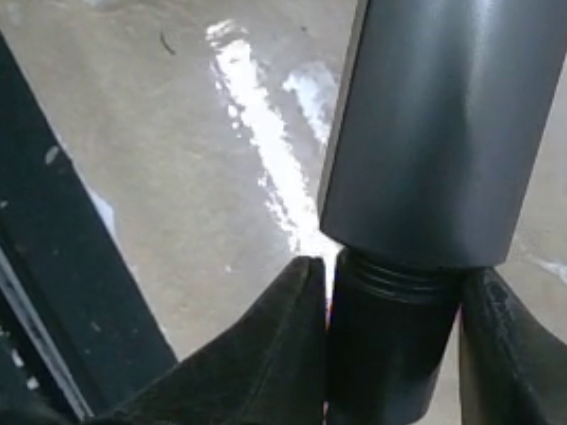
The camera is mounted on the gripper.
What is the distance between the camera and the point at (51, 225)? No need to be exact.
about 26 cm
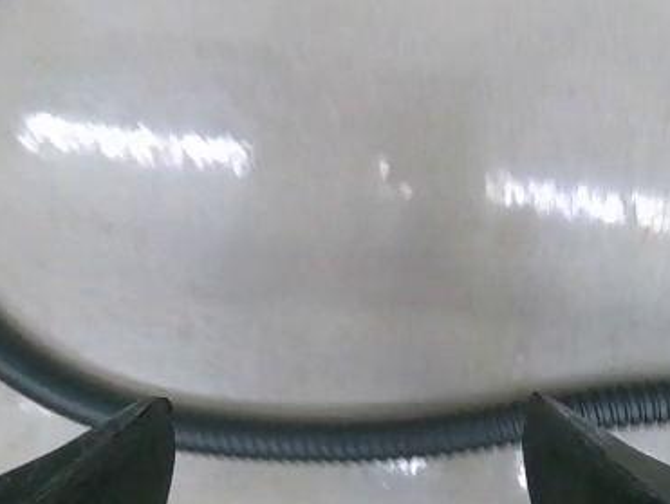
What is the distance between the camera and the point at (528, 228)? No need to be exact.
about 21 cm
